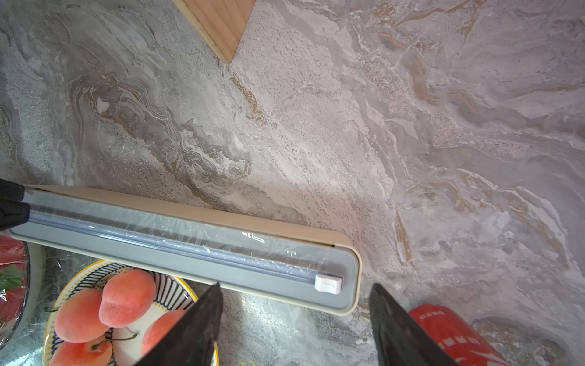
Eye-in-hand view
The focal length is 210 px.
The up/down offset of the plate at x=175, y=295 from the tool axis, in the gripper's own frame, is 132 mm down.
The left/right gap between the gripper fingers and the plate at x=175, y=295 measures 139 mm to the left.
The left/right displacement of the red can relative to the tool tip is 127 mm to the right.
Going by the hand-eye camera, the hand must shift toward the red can down.
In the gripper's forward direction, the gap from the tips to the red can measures 34 mm.
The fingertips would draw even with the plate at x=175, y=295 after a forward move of 94 mm.
